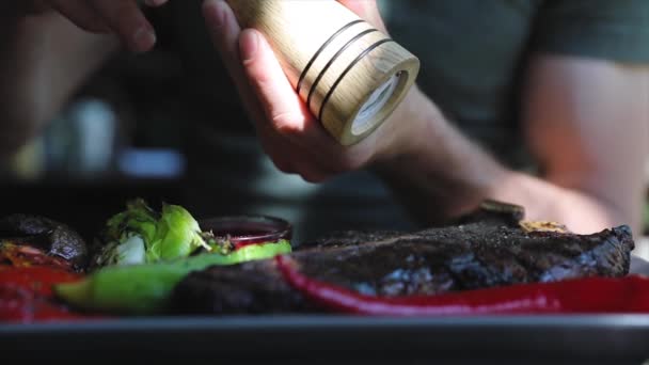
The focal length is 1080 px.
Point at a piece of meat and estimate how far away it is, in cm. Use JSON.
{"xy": [411, 264], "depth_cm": 62.8}
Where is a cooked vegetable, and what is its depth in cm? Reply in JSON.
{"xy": [153, 281], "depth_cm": 59.6}
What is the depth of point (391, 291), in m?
0.61
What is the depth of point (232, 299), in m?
0.58
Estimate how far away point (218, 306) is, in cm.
58.2
